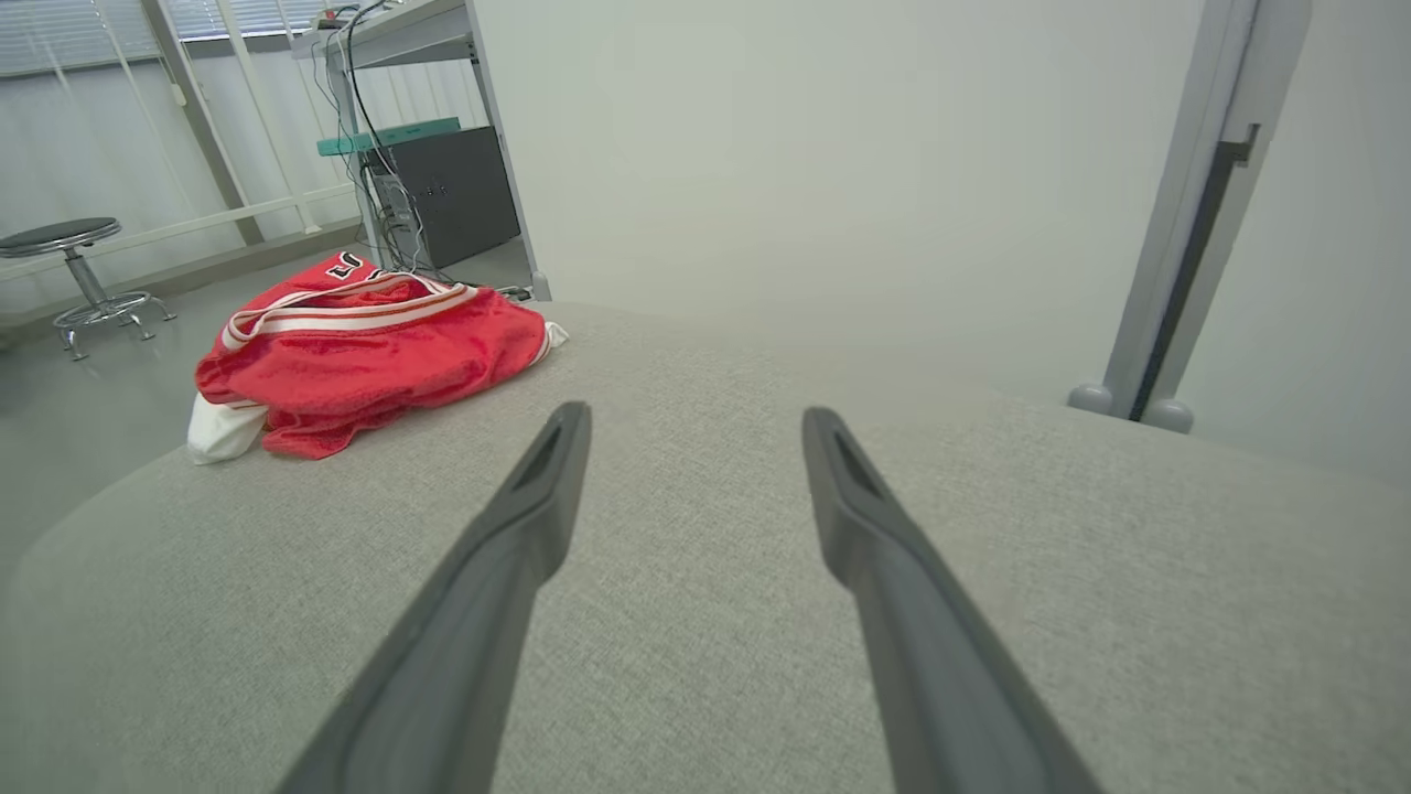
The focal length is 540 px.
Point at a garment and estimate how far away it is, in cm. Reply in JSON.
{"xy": [363, 358], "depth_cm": 36.7}
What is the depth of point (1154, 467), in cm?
28.1
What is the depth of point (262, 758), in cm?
19.2
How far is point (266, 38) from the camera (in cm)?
209.5
